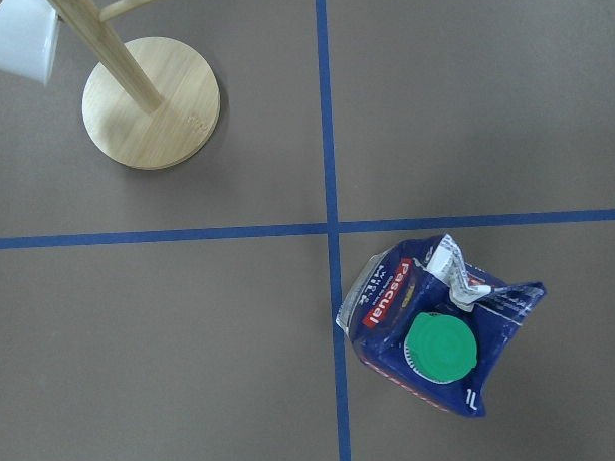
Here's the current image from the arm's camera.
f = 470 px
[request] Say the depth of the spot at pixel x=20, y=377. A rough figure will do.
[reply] 412 millimetres
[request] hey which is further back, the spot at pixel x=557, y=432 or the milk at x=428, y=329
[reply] The spot at pixel x=557, y=432
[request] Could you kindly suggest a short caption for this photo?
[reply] A crushed blue carton and a wooden stand on a grey surface with blue lines.
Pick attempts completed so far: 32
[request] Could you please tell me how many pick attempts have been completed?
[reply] 32 pick attempts
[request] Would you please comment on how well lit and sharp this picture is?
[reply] The lighting is fairly even and the picture is reasonably clear, though a little soft.
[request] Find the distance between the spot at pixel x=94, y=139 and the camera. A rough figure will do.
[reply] 428 millimetres
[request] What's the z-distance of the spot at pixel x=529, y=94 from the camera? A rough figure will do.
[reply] 446 millimetres
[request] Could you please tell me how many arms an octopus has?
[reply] An octopus has eight arms.
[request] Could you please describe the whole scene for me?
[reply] A grey surface is divided by crossing blue lines. A crumpled dark blue carton with a green cap and the word Pascual on it lies at the lower right. At the upper left is a wooden stand with a round base, with part of a white object beside it.
